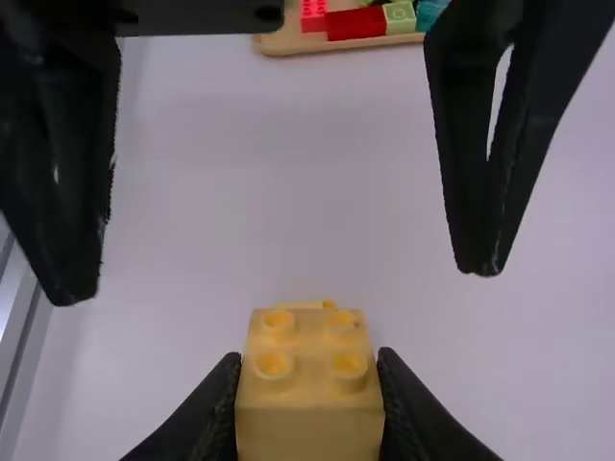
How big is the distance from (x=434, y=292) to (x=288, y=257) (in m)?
0.120

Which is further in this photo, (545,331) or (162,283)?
(162,283)

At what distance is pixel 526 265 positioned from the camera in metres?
0.299

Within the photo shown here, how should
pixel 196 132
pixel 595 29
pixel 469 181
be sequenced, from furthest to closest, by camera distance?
pixel 196 132 > pixel 469 181 > pixel 595 29

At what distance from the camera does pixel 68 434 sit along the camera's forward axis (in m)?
0.268

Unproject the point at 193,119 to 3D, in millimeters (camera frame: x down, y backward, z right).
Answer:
(-120, -390, -119)

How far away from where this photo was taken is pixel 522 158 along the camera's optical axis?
7.5 centimetres

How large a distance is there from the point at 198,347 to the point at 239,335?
33 millimetres

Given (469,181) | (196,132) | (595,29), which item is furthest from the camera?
(196,132)

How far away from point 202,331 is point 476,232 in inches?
9.84

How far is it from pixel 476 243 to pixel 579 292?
0.858 feet

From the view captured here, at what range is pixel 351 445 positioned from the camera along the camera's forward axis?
8.0cm

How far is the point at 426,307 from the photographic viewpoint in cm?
29.0

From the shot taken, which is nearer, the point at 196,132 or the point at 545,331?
the point at 545,331

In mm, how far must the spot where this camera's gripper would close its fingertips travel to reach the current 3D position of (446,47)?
96

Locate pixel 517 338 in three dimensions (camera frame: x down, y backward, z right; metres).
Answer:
(0.076, -0.275, 0.154)

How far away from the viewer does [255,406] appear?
76 mm

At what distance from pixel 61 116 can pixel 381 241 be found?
0.848 feet

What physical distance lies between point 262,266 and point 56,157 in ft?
0.762

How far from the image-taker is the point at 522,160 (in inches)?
2.97

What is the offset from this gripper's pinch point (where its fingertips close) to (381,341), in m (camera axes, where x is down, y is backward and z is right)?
(0.045, -0.187, 0.053)

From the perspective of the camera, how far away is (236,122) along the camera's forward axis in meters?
0.384

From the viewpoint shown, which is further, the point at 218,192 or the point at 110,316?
the point at 218,192

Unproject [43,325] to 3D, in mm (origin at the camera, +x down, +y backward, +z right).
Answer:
(73, -303, -215)

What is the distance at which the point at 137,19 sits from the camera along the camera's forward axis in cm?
10.7

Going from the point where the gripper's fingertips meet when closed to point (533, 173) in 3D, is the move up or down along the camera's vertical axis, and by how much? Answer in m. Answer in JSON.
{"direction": "up", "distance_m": 0.048}

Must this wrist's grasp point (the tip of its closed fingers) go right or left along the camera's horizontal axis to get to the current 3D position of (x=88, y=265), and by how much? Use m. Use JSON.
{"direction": "left", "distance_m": 0.051}
